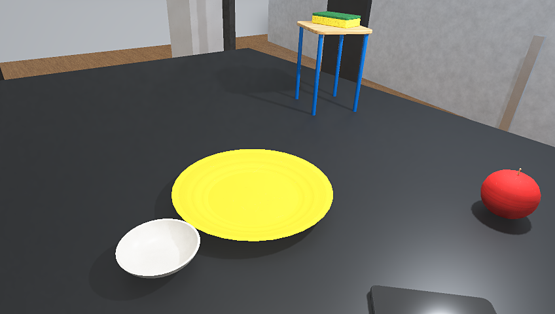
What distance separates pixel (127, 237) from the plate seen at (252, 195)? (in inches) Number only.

8.1

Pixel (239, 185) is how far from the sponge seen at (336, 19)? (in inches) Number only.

19.9

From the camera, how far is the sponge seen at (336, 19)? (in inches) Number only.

34.0

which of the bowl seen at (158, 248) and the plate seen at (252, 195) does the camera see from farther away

plate

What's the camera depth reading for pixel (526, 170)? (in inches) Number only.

28.0

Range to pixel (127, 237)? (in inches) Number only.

18.2

